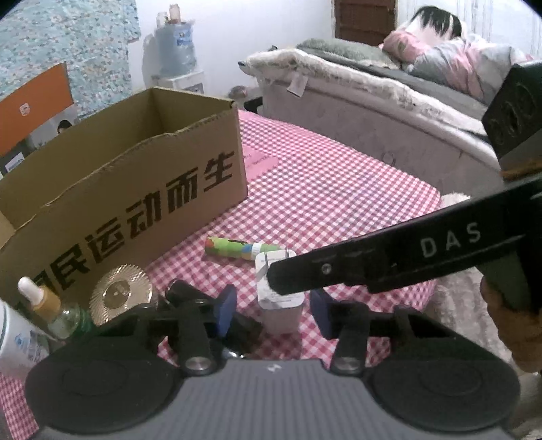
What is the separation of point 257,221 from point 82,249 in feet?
0.554

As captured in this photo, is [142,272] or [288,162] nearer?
[142,272]

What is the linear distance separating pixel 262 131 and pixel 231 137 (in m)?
0.195

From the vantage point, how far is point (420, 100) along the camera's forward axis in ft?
1.420

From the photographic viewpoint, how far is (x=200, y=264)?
0.729 feet

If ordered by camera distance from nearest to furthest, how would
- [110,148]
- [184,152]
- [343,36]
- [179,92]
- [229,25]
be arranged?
[184,152]
[179,92]
[110,148]
[229,25]
[343,36]

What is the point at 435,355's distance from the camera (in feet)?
0.183

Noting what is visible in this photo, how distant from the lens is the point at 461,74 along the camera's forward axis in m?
0.569

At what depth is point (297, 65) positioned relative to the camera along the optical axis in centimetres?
59.4

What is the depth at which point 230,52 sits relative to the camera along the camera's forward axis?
178.1 cm

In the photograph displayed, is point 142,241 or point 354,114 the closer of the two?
point 142,241

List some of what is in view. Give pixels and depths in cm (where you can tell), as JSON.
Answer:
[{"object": "checked cloth", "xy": [339, 190], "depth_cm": 29.2}, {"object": "white charger plug", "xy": [279, 298]}, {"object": "cardboard box", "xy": [135, 190], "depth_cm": 17.3}]

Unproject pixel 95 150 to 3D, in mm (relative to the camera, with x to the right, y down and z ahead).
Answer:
(-265, -121, 294)

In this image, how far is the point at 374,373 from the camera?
5.4cm

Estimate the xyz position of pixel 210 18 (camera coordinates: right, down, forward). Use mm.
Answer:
(-507, -1720, 1446)

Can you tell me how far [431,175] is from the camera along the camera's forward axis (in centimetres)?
52.4

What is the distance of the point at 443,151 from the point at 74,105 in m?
1.347

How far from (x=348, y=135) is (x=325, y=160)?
38.7cm
